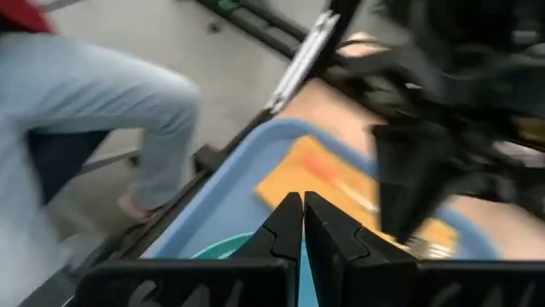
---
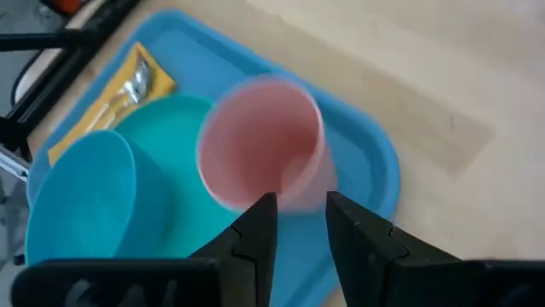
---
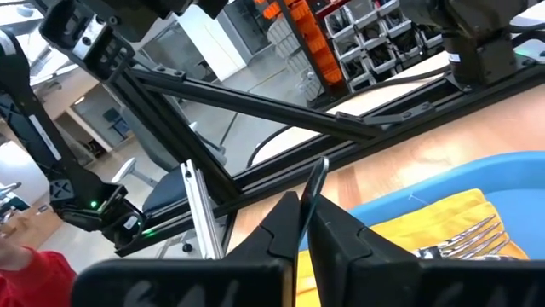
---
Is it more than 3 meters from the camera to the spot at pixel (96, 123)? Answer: Yes.
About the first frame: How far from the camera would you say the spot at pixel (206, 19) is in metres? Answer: 1.745 meters.
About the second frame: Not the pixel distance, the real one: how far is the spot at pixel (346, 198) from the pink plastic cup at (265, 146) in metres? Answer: 0.125 meters.
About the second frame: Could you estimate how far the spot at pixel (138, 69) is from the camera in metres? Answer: 0.406 meters.
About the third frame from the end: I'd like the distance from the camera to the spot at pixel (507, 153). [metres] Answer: 0.202 meters.
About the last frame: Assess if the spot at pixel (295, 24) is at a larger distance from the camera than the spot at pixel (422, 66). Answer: Yes.
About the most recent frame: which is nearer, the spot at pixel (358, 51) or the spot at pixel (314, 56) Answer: The spot at pixel (358, 51).
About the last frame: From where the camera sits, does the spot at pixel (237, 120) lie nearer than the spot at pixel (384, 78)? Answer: No.
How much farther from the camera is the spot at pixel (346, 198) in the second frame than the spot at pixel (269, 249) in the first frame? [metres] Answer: 0.035 meters.
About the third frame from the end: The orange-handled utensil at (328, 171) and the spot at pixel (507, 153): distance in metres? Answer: 0.185 meters.
